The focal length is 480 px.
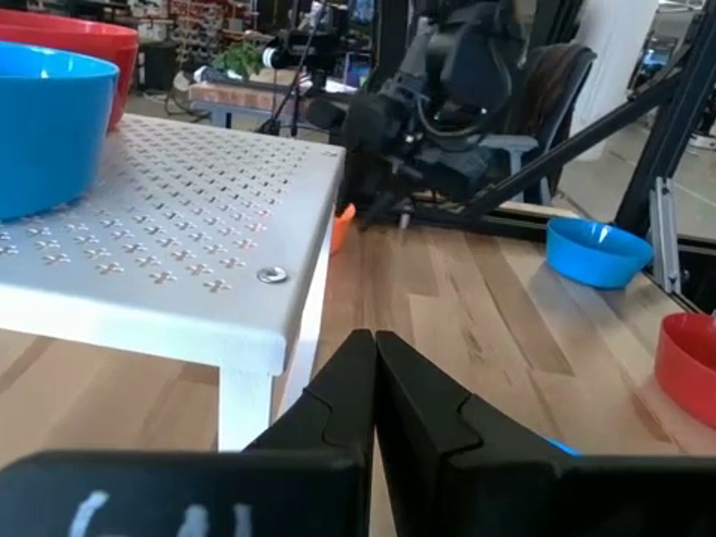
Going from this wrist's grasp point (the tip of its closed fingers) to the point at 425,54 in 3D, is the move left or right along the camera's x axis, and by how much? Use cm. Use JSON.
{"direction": "right", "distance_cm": 5.3}

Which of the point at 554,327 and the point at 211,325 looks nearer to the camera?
the point at 211,325

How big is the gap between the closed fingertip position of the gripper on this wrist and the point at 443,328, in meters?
0.359

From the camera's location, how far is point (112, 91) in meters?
0.181

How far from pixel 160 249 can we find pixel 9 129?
2.29 inches

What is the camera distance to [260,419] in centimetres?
14.4

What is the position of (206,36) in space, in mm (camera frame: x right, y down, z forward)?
(-1303, -1991, 4084)

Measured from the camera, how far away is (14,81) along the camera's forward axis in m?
0.139

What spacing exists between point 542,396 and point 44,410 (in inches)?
14.15

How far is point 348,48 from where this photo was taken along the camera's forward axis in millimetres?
1788

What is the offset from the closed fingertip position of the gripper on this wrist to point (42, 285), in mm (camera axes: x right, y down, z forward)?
(-95, -15, 23)

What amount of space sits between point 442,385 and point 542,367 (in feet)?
1.266

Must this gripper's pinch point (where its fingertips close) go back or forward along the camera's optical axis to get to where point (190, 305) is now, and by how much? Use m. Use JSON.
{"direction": "forward", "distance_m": 0.027}

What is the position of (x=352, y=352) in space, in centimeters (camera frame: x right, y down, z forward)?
(-0.1, 1.6, 9.1)

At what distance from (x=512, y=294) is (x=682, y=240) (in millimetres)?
370

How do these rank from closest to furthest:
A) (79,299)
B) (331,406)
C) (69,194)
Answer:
1. (331,406)
2. (79,299)
3. (69,194)

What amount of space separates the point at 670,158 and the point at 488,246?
0.863 feet

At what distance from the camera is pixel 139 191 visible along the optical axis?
0.209 meters

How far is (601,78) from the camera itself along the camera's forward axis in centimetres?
390.0

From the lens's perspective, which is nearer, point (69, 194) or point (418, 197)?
point (69, 194)

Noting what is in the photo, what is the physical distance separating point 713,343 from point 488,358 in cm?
22.3

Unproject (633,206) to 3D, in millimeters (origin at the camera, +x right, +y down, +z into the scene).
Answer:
(385, -87, 692)

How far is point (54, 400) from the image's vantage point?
301 mm

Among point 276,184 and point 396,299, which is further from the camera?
point 396,299

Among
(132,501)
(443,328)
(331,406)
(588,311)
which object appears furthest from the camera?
(588,311)

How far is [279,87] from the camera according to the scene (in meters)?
1.772

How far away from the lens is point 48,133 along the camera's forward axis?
0.156 m
